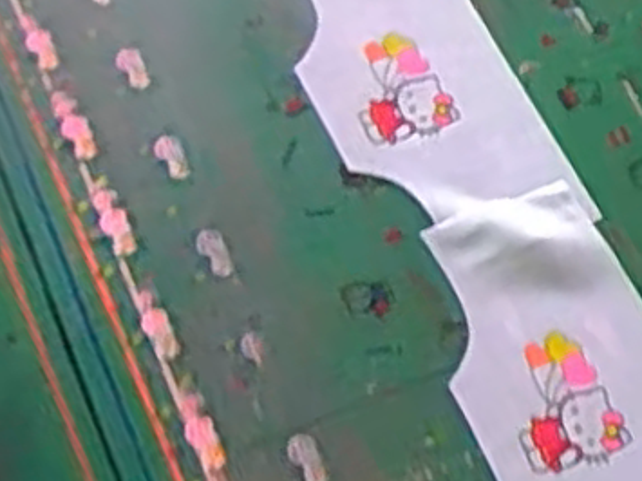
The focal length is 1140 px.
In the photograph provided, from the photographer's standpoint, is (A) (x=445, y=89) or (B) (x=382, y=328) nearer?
(B) (x=382, y=328)

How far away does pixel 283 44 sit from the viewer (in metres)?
0.810

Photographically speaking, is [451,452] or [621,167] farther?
[621,167]

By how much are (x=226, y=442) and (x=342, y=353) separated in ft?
0.290

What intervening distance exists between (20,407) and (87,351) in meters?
0.055

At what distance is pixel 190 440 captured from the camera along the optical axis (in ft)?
2.222

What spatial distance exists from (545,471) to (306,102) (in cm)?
29.8

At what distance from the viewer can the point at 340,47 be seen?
0.805 meters

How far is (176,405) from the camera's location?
0.690 m

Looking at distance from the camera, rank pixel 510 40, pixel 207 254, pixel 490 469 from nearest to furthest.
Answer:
pixel 490 469
pixel 207 254
pixel 510 40

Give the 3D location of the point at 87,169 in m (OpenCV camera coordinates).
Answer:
(-0.151, -0.046, 0.763)

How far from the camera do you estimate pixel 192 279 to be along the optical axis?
725 mm

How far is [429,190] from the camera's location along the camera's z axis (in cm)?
75.2

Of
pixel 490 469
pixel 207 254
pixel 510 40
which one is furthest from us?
pixel 510 40

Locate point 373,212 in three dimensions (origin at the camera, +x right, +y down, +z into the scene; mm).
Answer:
(34, -18, 744)

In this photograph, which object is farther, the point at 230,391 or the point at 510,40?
the point at 510,40

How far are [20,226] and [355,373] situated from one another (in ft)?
0.768

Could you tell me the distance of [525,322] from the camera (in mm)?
705

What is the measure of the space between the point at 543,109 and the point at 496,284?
0.471ft

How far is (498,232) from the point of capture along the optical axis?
735 millimetres

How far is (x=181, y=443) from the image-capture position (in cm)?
67.7

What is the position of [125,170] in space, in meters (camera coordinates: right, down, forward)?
(-0.127, -0.045, 0.763)

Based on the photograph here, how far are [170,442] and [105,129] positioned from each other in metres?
0.223
